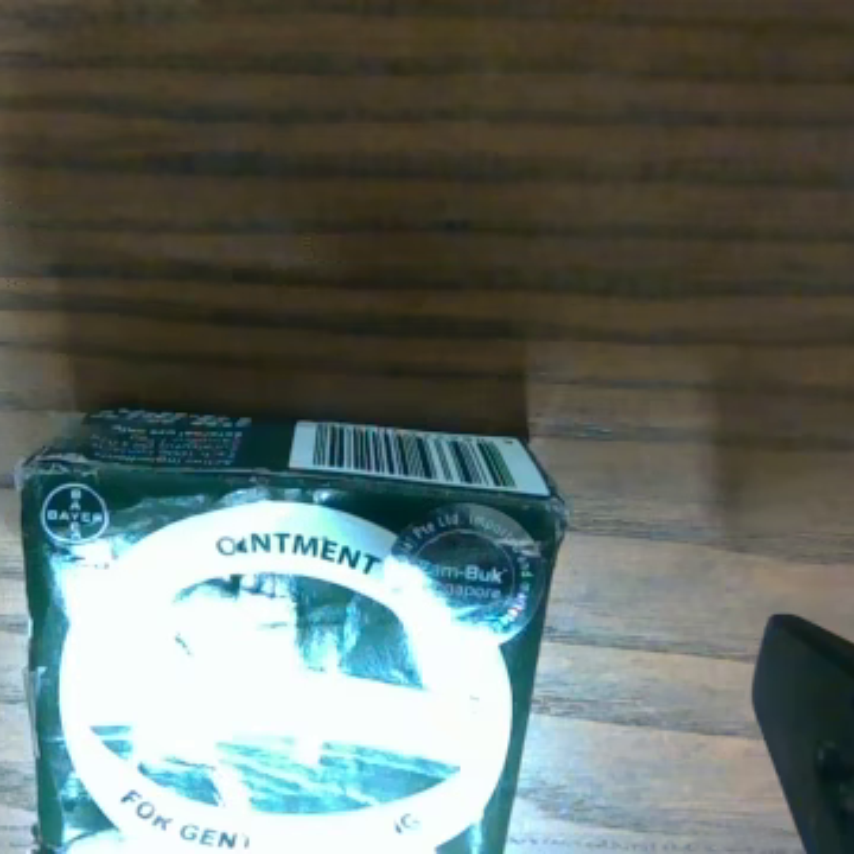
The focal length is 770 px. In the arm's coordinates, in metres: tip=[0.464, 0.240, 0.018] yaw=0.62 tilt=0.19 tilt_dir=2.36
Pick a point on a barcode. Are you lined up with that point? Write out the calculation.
Barcode: at (406, 449)
Spot straight below the gripper: (337, 706)
Offset right in the image ≈ 0.009 m
Offset up in the image ≈ 0.029 m
Image right, in the arm's axes = (cos(yaw), sin(yaw)) = (cos(0.62), sin(0.62)) = (0.814, 0.581)
Image up, in the arm's axes = (-sin(yaw), cos(yaw)) = (-0.581, 0.814)
Move = offset right · image right + offset up · image up = 0.009 · (0.814, 0.581) + 0.029 · (-0.581, 0.814) = (-0.010, 0.029) m
New position = tip + move = (0.464, 0.240) + (-0.010, 0.029) = (0.454, 0.269) m
Length of the move = √((-0.010)² + 0.029²) = 0.031 m
Lined up (within 0.02 m)? 0.031 ≥ 0.02, so no
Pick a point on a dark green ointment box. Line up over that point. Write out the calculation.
Dark green ointment box: at (288, 641)
Spot straight below the gripper: (337, 706)
Offset right in the image ≈ -0.005 m
Offset up in the image ≈ 0.011 m
Image right, in the arm's axes = (cos(yaw), sin(yaw)) = (cos(0.62), sin(0.62)) = (0.814, 0.581)
Image up, in the arm's axes = (-sin(yaw), cos(yaw)) = (-0.581, 0.814)
Move = offset right · image right + offset up · image up = -0.005 · (0.814, 0.581) + 0.011 · (-0.581, 0.814) = (-0.010, 0.006) m
New position = tip + move = (0.464, 0.240) + (-0.010, 0.006) = (0.454, 0.246) m
Length of the move = √((-0.010)² + 0.006²) = 0.012 m
Lined up before the move (within 0.02 m)? 0.012 < 0.02, so yes
